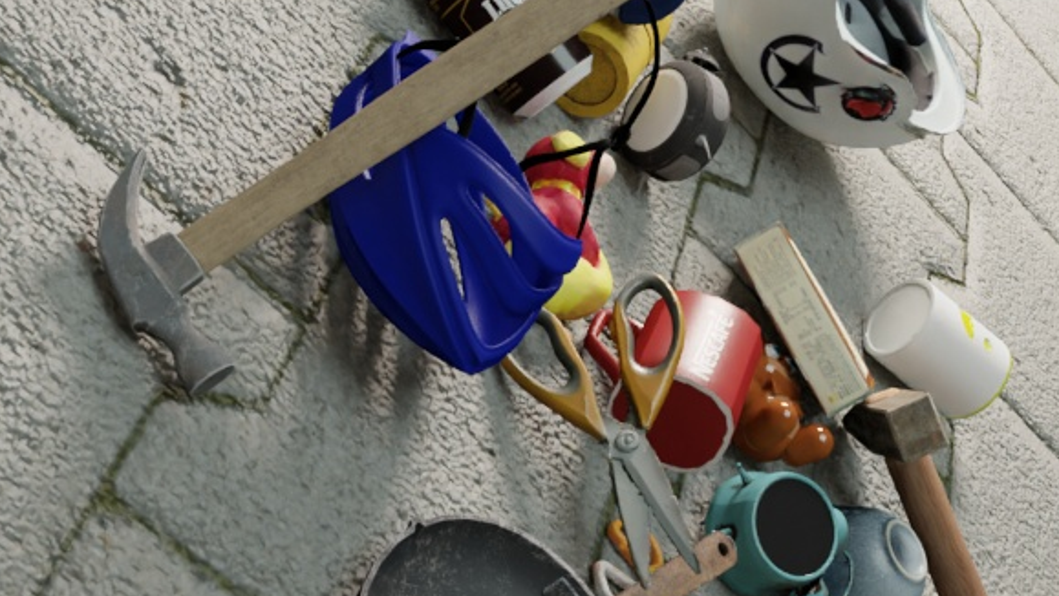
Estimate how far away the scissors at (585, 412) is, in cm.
103.2
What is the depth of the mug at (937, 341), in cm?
144.7
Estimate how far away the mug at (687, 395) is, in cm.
112.8
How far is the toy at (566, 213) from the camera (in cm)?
112.4
